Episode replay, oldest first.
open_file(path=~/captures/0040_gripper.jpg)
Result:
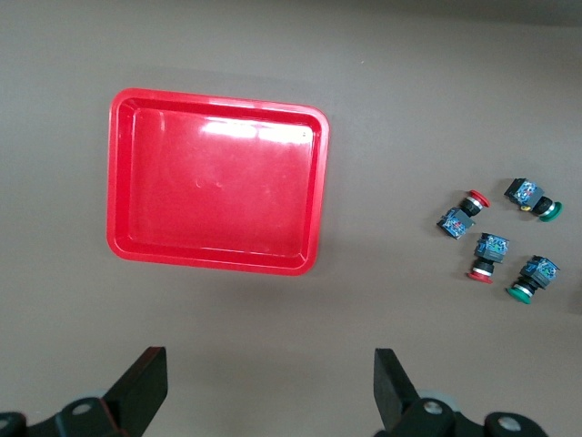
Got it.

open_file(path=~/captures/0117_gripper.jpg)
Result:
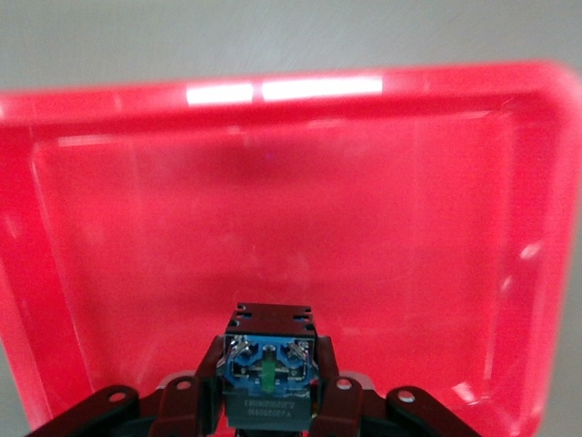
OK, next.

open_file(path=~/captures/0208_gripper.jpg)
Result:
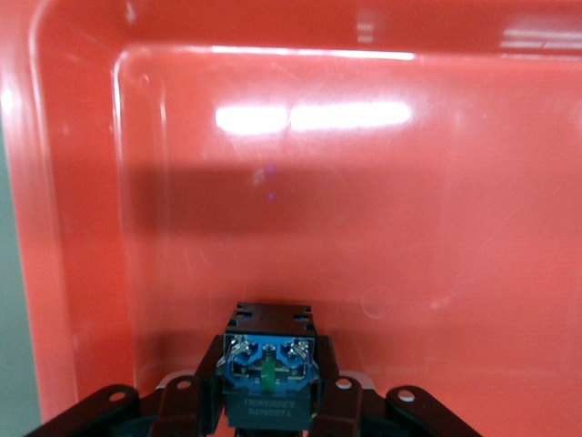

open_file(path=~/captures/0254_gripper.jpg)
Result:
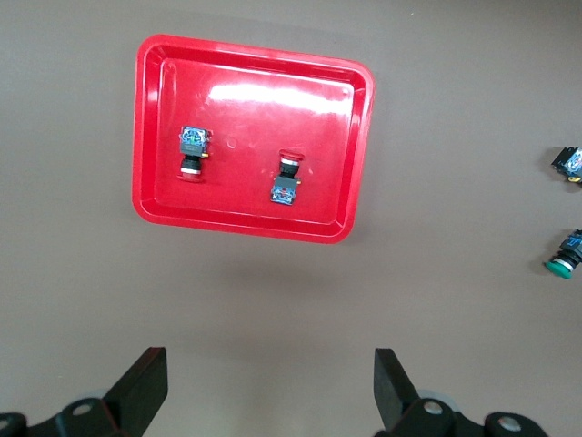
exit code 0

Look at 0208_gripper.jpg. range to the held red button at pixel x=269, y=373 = 12.5 centimeters
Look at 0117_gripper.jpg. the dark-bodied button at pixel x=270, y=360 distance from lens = 12.7 centimeters
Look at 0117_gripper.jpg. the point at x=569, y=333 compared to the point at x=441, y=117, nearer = the point at x=441, y=117
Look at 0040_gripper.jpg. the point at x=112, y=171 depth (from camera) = 53.7 centimeters
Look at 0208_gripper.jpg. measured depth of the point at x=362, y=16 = 12.7 centimeters
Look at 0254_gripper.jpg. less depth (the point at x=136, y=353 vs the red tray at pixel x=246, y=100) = the red tray at pixel x=246, y=100
